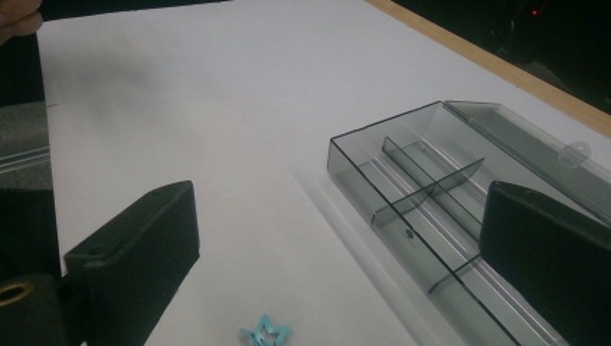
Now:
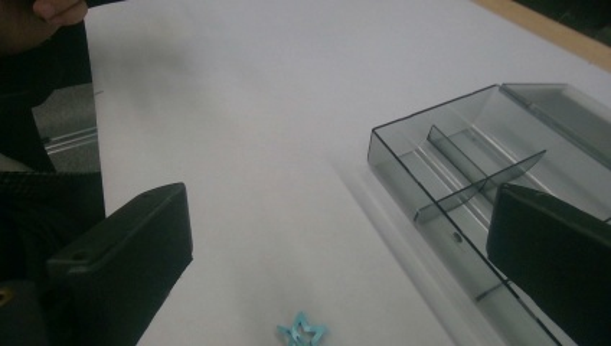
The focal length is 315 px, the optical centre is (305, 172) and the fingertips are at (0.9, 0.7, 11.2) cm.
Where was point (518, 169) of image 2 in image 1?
[461, 175]
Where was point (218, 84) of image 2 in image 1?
[180, 97]
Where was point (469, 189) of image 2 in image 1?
[419, 193]
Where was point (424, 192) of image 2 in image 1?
[380, 196]
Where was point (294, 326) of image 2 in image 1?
[258, 329]
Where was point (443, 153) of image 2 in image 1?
[396, 163]
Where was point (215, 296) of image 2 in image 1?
[177, 303]
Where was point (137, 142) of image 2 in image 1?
[94, 154]
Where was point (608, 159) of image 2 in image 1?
[536, 166]
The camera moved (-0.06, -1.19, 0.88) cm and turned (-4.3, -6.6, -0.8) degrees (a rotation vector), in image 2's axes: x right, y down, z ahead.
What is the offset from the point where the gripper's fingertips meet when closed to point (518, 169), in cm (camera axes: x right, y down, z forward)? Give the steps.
Match in image 1: (461, 175)
Lens distortion: small
Corrected for the turn = (461, 175) rotated by (4.3, 6.6, 0.8) degrees = (510, 153)
Parallax in y = 153 - 169 = -16 px
Pixels from centre = 153 - 172 = -19 px
Depth = (focal length * move down - pixels from centre * move ahead) / parallax = (315 * (-1.19) - (-19) * 0.88) / (-16) = (-374.85 - (-16.72)) / (-16) = -358.13 / (-16) = 22.4 cm
Right of the camera ~ 15.3 cm
Down from the camera ~ -0.2 cm
From the fingertips = (right, down, depth) - fingertips = (15.3, -0.2, 22.4) - (0.9, 0.7, 11.2) = (14.4, -0.9, 11.2) cm
Is that point where the fingertips would close? no
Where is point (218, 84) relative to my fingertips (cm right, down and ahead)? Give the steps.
Match in image 1: (180, 97)
Lens distortion: small, but there's too little parallax to triangulate reliably
Depth by eye ~ 32.7 cm
Right of the camera = (x - centre x) * depth / focal length = (218 - 305) * 32.7 / 315 = -9.0 cm
Down from the camera = (y - centre y) * depth / focal length = (84 - 172) * 32.7 / 315 = -9.1 cm
From the fingertips = (right, down, depth) - fingertips = (-9.0, -9.1, 32.7) - (0.9, 0.7, 11.2) = (-9.9, -9.8, 21.5) cm
Is that point where the fingertips would close? no
